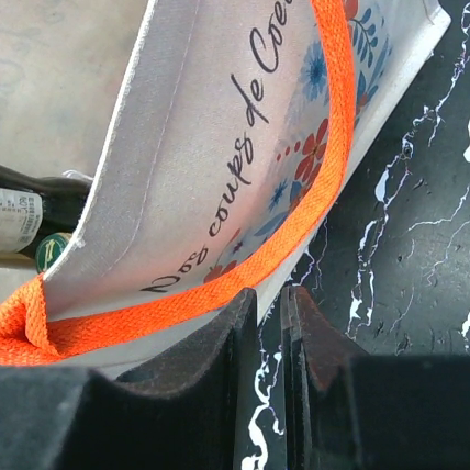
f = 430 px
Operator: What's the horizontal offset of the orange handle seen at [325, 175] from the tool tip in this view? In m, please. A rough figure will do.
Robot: 0.03 metres to the right
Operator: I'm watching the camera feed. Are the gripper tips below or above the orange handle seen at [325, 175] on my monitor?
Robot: below
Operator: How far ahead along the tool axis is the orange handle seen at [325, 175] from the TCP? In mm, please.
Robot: 91 millimetres
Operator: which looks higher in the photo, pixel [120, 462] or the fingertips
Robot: the fingertips
